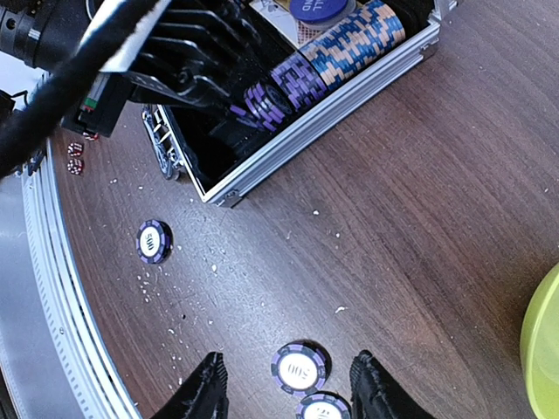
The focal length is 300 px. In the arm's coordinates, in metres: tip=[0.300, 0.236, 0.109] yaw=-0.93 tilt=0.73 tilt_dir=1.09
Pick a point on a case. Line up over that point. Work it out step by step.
Case: pixel (230, 176)
Where the gripper would land: (342, 322)
Offset right in the image ≈ -0.063 m
Offset up in the image ≈ 0.097 m
Image right, in the arm's axes = (cos(yaw), sin(yaw)) = (cos(-0.93), sin(-0.93)) = (0.598, -0.802)
Image up, in the arm's axes = (-sin(yaw), cos(yaw)) = (0.802, 0.598)
Move = offset right * image right + offset up * image up = -0.063 * (0.598, -0.802) + 0.097 * (0.802, 0.598) = (0.040, 0.109) m
Target = tip + move = (0.300, 0.236) + (0.040, 0.109) = (0.340, 0.345) m
Length of the move = sqrt(0.040^2 + 0.109^2) = 0.116 m
Lined up already (within 0.02 m)? 0.116 >= 0.02, so no
